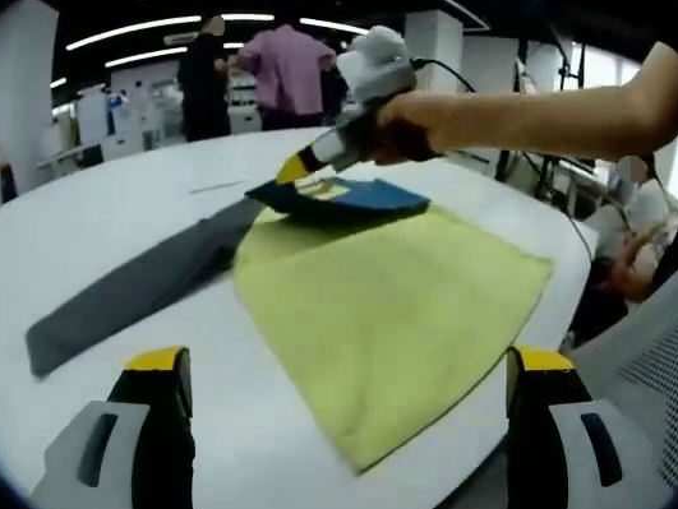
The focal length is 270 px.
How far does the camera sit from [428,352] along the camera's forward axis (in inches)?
8.26

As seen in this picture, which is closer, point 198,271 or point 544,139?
point 544,139

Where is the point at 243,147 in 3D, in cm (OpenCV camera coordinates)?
(-31.2, -34.1, 79.1)

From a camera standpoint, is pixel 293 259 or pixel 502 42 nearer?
pixel 293 259

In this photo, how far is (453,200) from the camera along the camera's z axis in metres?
0.501

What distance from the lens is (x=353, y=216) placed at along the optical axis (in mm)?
395

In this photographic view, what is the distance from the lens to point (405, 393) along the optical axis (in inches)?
7.02

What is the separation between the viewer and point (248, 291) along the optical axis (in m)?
0.257

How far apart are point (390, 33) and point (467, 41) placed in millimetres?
5608

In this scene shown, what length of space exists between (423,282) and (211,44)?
2.096m

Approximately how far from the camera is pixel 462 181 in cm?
62.3

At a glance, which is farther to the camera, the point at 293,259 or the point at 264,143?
the point at 264,143

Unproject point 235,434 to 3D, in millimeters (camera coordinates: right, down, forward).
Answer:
(-69, 121, 143)

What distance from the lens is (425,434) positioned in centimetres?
15.1

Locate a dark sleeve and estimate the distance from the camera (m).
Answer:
(138,287), 0.240 m

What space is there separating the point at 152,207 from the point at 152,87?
6452 mm

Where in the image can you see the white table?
(81, 217)

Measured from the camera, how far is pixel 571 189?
1.445 meters

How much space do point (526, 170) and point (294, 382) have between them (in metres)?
2.137
